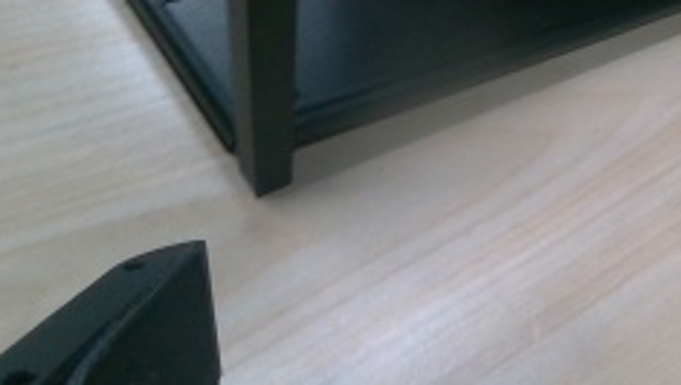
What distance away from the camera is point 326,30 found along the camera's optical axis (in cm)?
18.3

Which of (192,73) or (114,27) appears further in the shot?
(114,27)

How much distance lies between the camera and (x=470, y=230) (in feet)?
0.513

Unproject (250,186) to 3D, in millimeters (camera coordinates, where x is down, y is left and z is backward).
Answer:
(-1, 21, -157)

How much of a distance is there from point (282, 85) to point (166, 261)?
0.186ft

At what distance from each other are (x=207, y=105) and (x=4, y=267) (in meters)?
0.058

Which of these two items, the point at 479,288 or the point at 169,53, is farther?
the point at 169,53

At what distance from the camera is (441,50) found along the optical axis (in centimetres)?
18.2

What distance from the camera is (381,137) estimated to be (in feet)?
0.570

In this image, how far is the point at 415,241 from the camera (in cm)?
15.3

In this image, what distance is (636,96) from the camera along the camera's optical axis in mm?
195

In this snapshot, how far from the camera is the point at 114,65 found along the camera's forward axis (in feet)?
0.597

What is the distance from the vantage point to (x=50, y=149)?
6.36 inches

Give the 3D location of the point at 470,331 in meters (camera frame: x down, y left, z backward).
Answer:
(0.031, -0.030, -0.139)

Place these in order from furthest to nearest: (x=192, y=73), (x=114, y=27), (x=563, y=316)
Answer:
1. (x=114, y=27)
2. (x=192, y=73)
3. (x=563, y=316)

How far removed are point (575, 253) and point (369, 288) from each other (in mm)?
54

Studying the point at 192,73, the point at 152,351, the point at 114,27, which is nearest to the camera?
the point at 152,351

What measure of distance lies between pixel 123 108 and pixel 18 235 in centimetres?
4.3

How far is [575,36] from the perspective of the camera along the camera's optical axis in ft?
0.626

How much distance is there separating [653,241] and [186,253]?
126mm

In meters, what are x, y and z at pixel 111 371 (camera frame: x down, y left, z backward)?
(0.019, 0.024, -0.071)

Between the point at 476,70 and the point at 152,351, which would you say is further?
the point at 476,70

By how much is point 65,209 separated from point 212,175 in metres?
0.033
